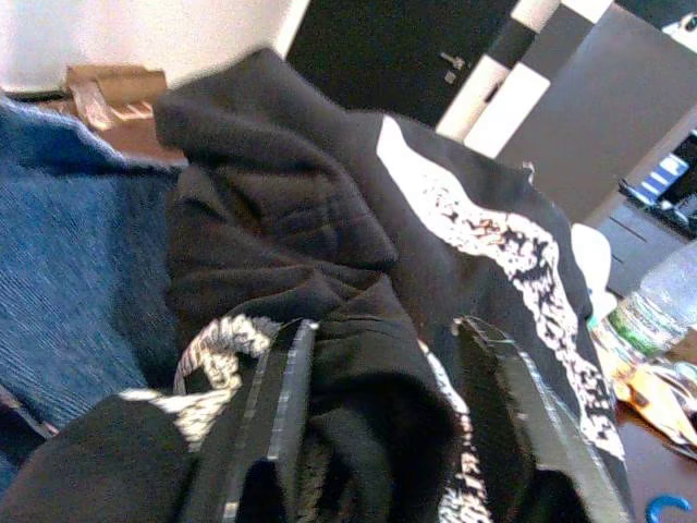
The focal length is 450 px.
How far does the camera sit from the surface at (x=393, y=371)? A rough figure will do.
88 millimeters.
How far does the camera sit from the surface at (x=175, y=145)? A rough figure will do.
158 millimeters.
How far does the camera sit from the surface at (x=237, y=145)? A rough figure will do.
153 millimeters.
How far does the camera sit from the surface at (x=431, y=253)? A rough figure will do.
156 millimeters.
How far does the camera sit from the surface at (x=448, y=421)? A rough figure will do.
87 millimeters.
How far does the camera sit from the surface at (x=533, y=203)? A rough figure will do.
208 millimeters.
